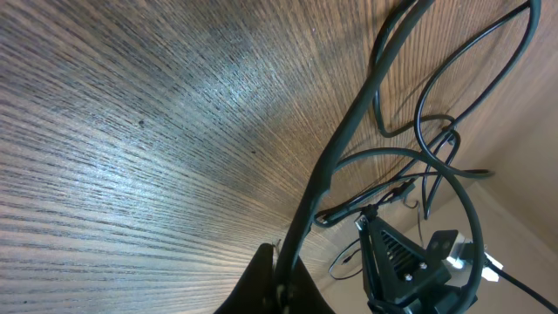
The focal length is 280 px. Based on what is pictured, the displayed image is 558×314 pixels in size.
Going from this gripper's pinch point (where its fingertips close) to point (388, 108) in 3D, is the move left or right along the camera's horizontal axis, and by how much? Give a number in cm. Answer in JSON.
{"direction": "right", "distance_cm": 6.4}

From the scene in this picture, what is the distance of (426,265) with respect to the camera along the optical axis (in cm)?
27.7

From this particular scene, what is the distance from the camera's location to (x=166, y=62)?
0.244 feet

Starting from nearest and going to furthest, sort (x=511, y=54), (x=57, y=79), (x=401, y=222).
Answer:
(x=57, y=79) < (x=511, y=54) < (x=401, y=222)

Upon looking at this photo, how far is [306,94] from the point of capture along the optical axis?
116mm

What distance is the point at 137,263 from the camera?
14.7 centimetres

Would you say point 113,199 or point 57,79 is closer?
point 57,79

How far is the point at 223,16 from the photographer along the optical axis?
73 millimetres

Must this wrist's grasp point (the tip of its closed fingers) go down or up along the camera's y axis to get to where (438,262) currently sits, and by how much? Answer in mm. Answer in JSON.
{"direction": "down", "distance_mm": 69}

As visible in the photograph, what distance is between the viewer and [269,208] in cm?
18.4

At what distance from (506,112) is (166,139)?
41.5cm

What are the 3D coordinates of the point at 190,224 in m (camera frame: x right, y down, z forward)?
(-0.046, 0.034, 0.146)

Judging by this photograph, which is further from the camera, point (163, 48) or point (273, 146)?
point (273, 146)

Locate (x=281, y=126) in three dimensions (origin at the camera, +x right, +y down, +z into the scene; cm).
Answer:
(0.1, -1.3, 12.3)

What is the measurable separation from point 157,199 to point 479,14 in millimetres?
176

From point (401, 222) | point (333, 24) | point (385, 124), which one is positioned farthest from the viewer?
point (401, 222)

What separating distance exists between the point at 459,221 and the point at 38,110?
1.112 meters

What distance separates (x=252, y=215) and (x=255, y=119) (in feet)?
0.278

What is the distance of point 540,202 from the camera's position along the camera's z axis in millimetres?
746

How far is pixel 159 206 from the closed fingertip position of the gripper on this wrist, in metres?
0.057

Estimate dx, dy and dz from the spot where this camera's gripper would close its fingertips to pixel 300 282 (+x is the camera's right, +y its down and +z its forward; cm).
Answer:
(0.6, -0.5, -3.0)

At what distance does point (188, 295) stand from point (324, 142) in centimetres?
17.3

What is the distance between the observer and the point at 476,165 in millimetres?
590

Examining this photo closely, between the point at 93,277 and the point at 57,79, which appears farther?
the point at 93,277

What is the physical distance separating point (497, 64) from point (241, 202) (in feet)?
0.696

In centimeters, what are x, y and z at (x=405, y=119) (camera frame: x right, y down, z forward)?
(8.7, -2.6, 19.4)

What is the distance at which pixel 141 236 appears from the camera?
130mm
